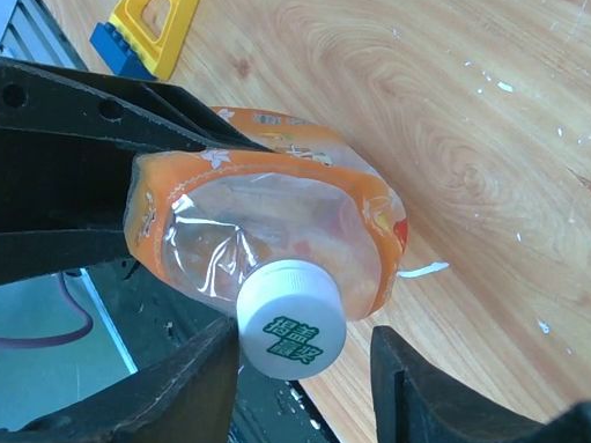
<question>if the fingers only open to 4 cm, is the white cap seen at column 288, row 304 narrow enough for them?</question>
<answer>yes</answer>
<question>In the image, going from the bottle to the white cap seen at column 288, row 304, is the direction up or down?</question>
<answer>down</answer>
